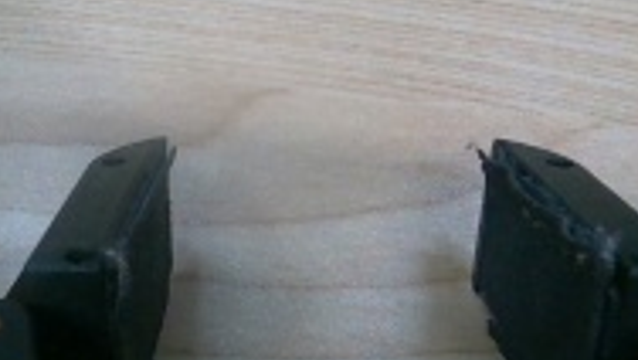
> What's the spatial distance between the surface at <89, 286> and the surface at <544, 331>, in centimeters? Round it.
5 centimeters
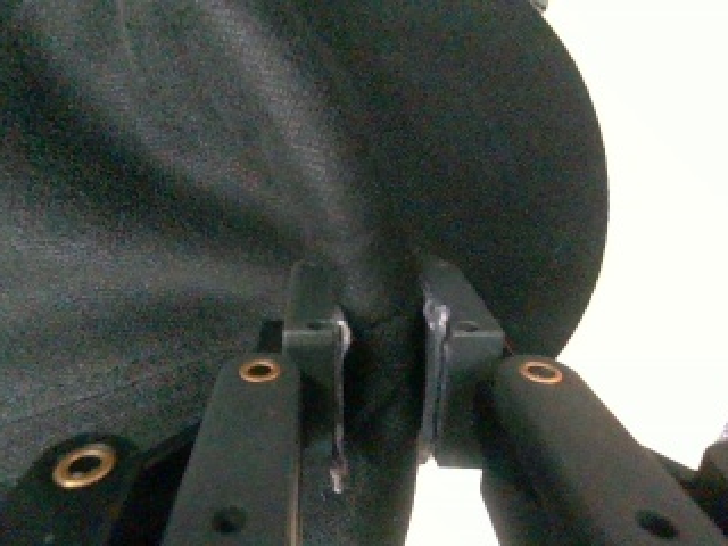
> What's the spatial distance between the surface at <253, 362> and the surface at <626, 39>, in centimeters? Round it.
39 centimeters
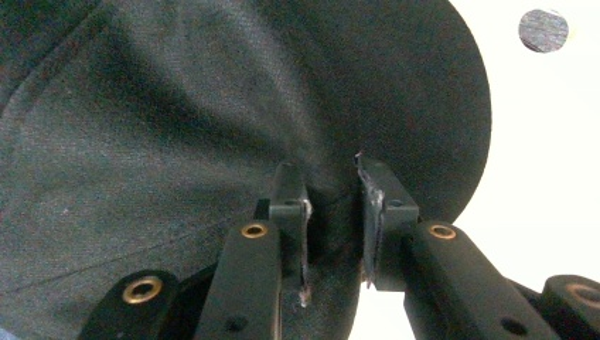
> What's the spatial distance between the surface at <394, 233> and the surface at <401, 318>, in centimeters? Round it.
30 centimeters
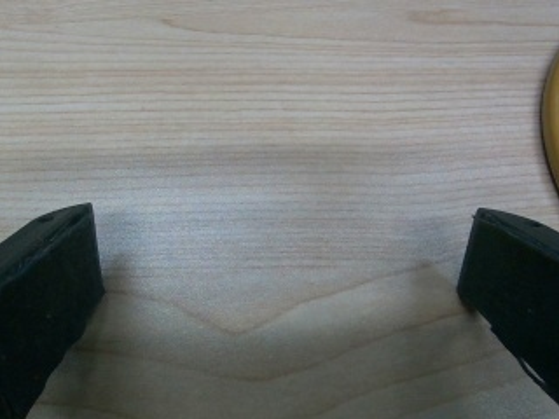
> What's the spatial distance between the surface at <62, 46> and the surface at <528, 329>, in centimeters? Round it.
18 centimeters
